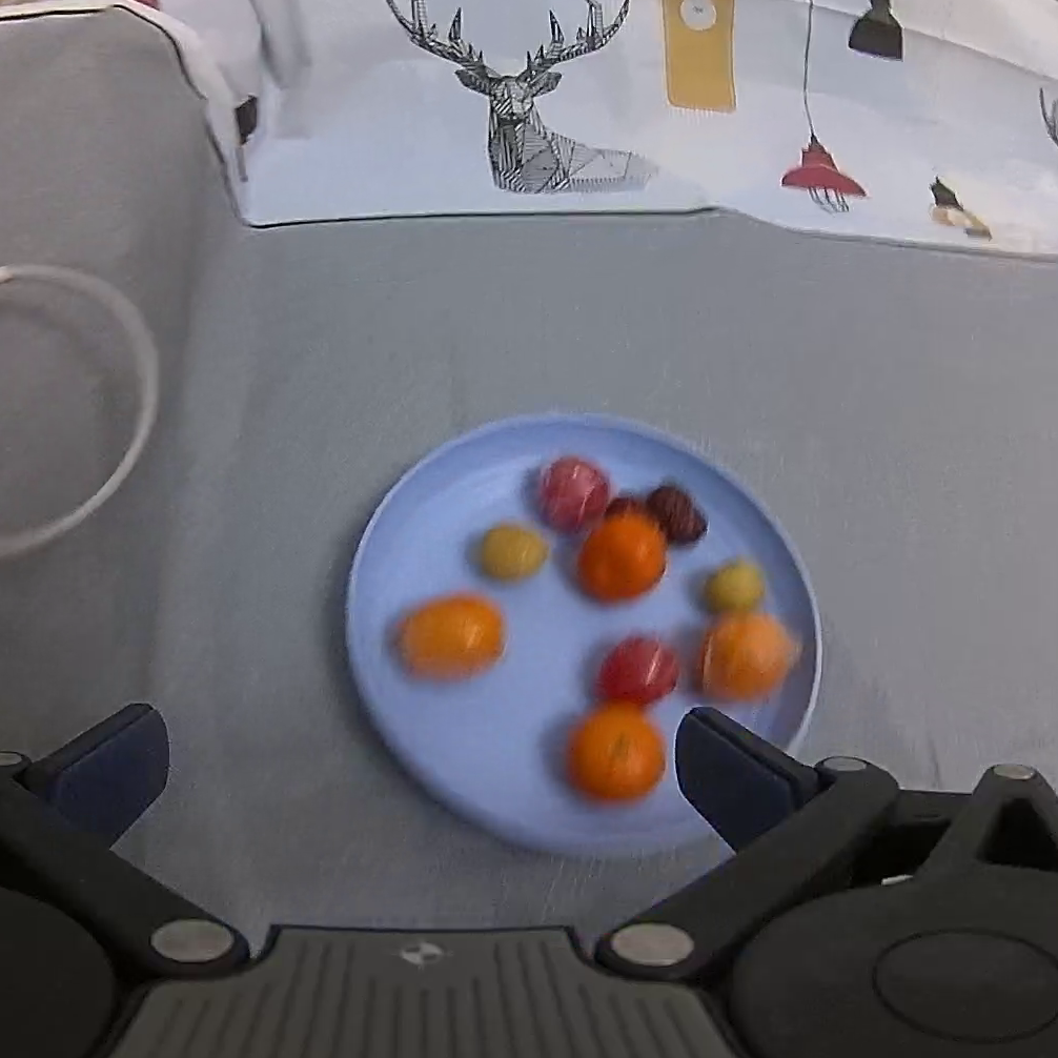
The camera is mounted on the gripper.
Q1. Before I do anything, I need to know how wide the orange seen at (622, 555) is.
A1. 3.7 cm

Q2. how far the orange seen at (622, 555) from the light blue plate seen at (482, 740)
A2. 9.4 cm

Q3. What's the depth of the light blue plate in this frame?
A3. 29.6 cm

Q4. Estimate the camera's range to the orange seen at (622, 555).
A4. 31.5 cm

